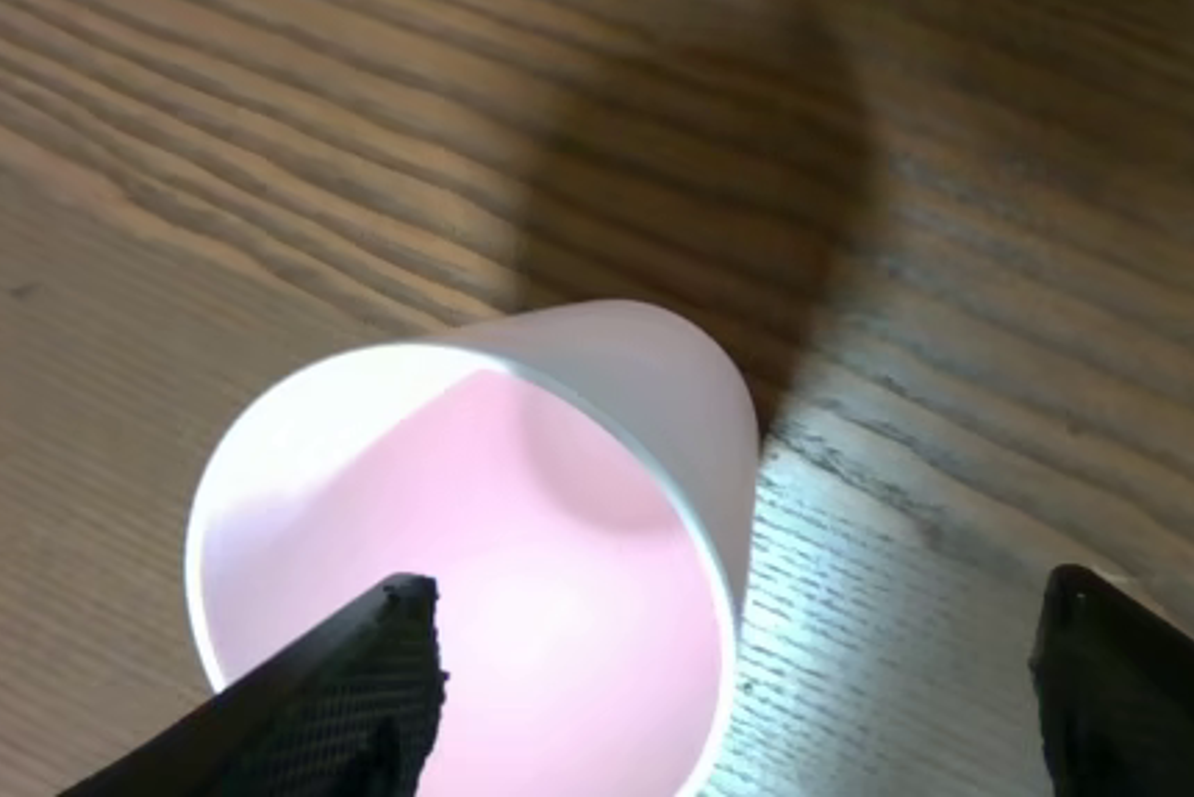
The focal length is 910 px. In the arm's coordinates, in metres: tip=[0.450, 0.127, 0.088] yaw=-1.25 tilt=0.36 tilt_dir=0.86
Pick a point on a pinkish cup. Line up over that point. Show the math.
Pinkish cup: pixel (517, 459)
Spot straight below the gripper: (800, 391)
Error right in the picture ≈ -0.061 m
Error up in the picture ≈ -0.018 m
Picture right, in the arm's axes = (cos(yaw), sin(yaw)) = (cos(-1.25), sin(-1.25)) = (0.315, -0.949)
Picture up, in the arm's axes = (-sin(yaw), cos(yaw)) = (0.949, 0.315)
Move = error right × picture right + error up × picture up = -0.061 × (0.315, -0.949) + (-0.018) × (0.949, 0.315) = (-0.036, 0.052) m
Target = tip + move = (0.450, 0.127) + (-0.036, 0.052) = (0.414, 0.179) m
Length of the move = √((-0.036)² + 0.052²) = 0.063 m
Already lined up (within 0.02 m)? 0.063 ≥ 0.02, so no
